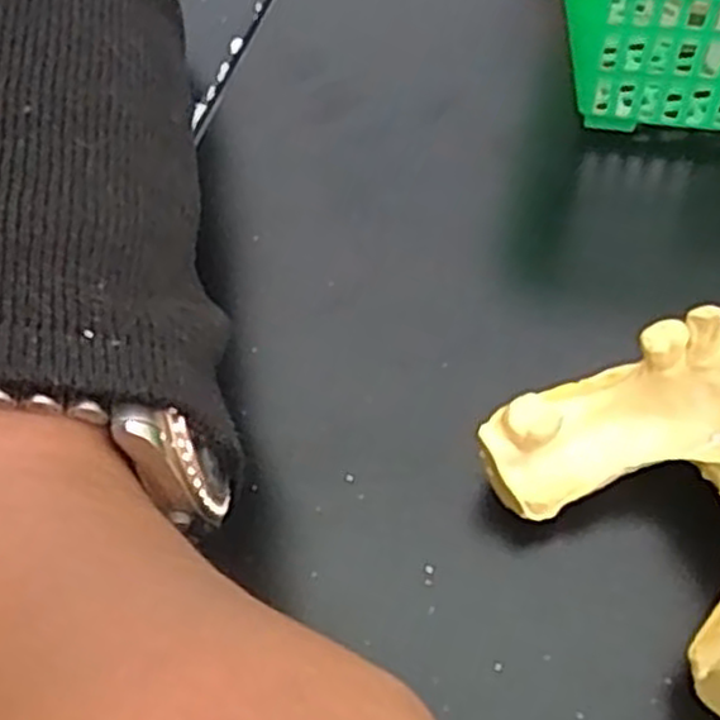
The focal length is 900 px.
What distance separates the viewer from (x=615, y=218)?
10.86 inches

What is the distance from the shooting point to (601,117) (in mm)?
249

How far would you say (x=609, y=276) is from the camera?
0.295 metres

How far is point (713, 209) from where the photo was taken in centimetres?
26.2

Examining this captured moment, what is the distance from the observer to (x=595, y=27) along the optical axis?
22.1cm

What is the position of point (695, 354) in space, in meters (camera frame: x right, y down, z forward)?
(0.063, -0.001, 0.172)

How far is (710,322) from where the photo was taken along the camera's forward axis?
16.7 cm

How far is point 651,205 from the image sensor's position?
0.880 feet

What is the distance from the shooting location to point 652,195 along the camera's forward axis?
26.5cm

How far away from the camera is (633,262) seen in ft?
0.941
